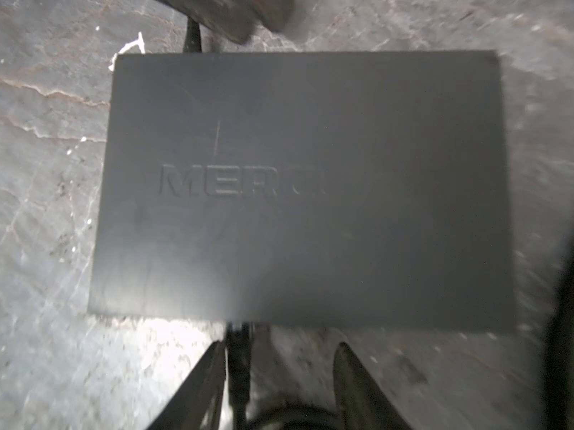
Question: Estimate the camera's range to the black plug at pixel (239,344).
A: 17.7cm
B: 10.8cm
C: 29.0cm
Answer: B

Question: So how far away from us is the spot at pixel (259,151) in this picture?
A: 15.7cm
B: 10.1cm
C: 6.5cm
Answer: B

Question: The spot at pixel (37,67) and the spot at pixel (130,199): which one is nearer to the camera?
A: the spot at pixel (37,67)
B: the spot at pixel (130,199)
Answer: B

Question: Is the spot at pixel (102,37) set back farther from the camera than the spot at pixel (315,384)?
A: No
B: Yes
Answer: B

Question: In this picture, how far from the camera is the spot at pixel (99,126)?
A: 8.4cm
B: 12.6cm
C: 5.7cm
Answer: B

Question: Please compute the straight-line distance between the spot at pixel (99,126) and the black plug at pixel (239,344).
A: 24.4cm
B: 12.7cm
Answer: B

